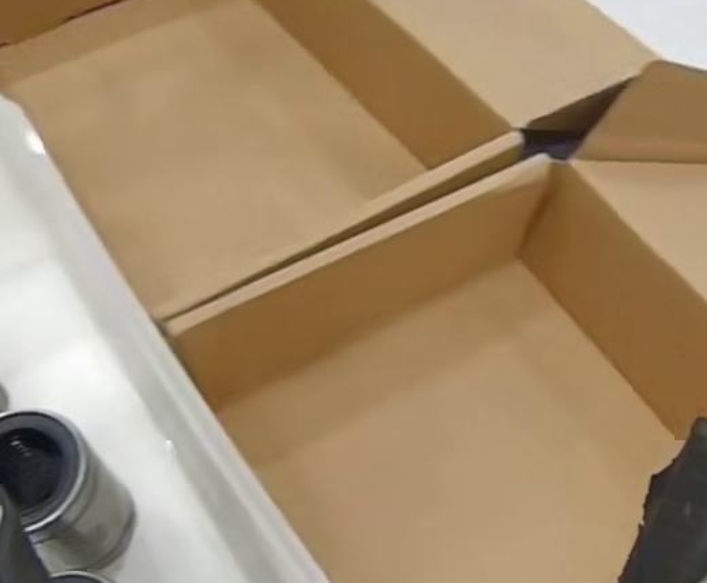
Where along the depth axis is the spot at pixel (x=196, y=167), counting from the camera (mm)? Answer in a sentence.
It's 428 millimeters away.
Give the depth of the spot at pixel (x=594, y=416) relative to the camera. (Unit: mm) Tell me briefly.
Looks like 330 millimeters.
Work out how far the spot at pixel (x=7, y=386) is from the camera's viewpoint. (Unit: mm) Tell me briefly.
Close to 335 millimeters.
Depth reading at the spot at pixel (x=670, y=23) (mm)? Answer in a sentence.
I'd estimate 1685 millimeters.
checking depth order, the spot at pixel (x=401, y=219) or the spot at pixel (x=467, y=87) nearer the camera? Answer in a sentence.
The spot at pixel (x=401, y=219) is nearer.
